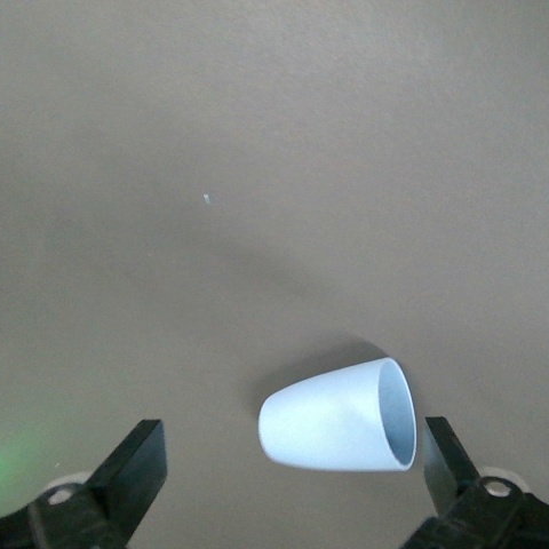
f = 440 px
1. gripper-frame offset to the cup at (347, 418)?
Right: 2.5 cm / down: 3.9 cm / forward: 12.1 cm
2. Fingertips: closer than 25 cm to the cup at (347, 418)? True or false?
True
